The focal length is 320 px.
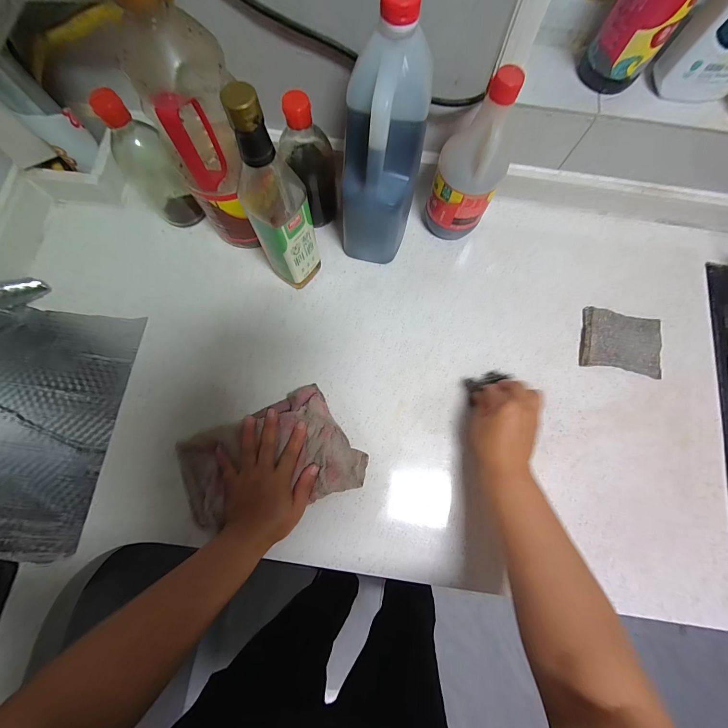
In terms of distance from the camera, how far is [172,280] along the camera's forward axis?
1.608 feet

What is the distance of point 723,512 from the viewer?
1.464 ft

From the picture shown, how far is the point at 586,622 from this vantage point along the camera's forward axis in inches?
10.58

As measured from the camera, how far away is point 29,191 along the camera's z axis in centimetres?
50.9

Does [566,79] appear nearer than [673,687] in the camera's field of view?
Yes

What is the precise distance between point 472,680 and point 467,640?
0.09 m

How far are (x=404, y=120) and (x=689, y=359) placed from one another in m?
0.56

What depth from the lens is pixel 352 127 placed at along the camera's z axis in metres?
0.35

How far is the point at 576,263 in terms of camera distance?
522 mm

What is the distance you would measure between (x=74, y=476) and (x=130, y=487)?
0.269ft

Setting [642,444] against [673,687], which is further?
[673,687]

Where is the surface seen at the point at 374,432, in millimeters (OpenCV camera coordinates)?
(15, 97, 449)

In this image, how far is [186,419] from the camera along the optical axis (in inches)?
17.28

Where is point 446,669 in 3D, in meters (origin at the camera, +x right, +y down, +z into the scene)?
(0.260, 0.964, 1.007)

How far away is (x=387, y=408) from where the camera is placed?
18.04 inches

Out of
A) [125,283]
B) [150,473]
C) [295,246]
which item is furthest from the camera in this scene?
[125,283]

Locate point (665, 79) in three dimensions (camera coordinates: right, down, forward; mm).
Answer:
(383, -360, 405)

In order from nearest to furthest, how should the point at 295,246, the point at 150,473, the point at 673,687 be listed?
1. the point at 295,246
2. the point at 150,473
3. the point at 673,687

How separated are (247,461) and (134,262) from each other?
1.205ft

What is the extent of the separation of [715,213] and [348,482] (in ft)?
2.40

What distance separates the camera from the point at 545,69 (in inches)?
16.79

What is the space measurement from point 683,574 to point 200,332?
75.1 cm

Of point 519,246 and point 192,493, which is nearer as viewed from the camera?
point 192,493
